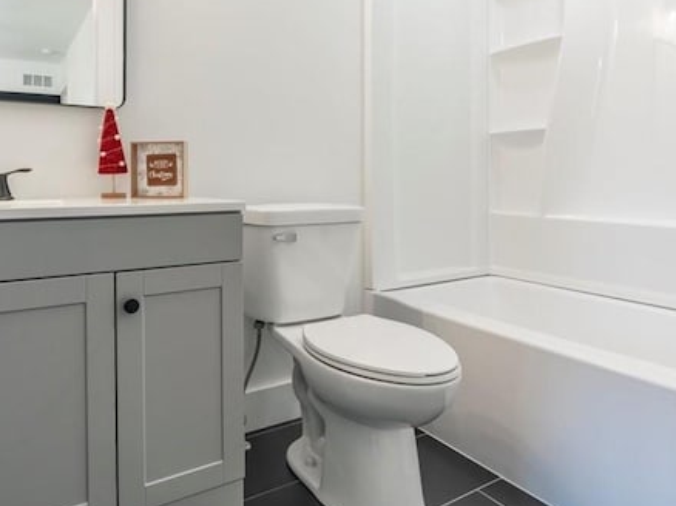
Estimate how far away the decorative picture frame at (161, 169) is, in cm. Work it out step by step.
Endpoints: (158, 141), (158, 199)
Real span ≈ 17.5 cm
Span in the image = 199 − 141 = 58 px
Focal length ≈ 540 px
Depth = focal length × real span ÷ span in the image = 540 × 17.5 ÷ 58 = 162.9 cm
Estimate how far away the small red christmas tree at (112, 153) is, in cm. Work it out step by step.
Endpoints: (113, 107), (112, 199)
Real span ≈ 28.0 cm
Span in the image = √((113 − 112)² + (199 − 107)²) = 92 px
Depth = focal length × real span ÷ span in the image = 540 × 28.0 ÷ 92 = 164.3 cm
